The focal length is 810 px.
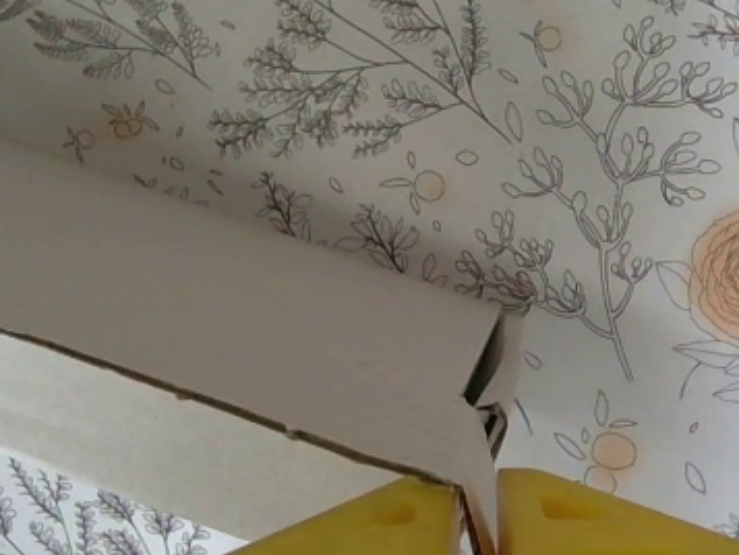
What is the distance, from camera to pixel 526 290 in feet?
0.766

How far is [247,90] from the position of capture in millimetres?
245

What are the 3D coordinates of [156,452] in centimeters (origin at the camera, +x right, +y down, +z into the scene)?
(-2.5, 2.1, 10.4)

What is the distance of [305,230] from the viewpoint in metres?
0.247

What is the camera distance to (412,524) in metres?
0.080

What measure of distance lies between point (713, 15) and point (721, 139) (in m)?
0.035

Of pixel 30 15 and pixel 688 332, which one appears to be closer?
pixel 688 332

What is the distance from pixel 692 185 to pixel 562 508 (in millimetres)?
162

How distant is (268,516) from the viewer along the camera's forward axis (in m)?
0.102

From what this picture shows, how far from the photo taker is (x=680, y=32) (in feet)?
0.701

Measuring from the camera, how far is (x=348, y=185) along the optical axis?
9.51 inches

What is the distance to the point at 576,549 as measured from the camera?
0.073m

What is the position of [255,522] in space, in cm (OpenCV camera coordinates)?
(-1.3, 2.9, 10.3)

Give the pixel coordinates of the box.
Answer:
[133, 295]

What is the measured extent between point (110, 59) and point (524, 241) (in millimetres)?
138

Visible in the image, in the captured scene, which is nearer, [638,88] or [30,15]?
[638,88]

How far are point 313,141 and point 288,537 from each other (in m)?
0.176
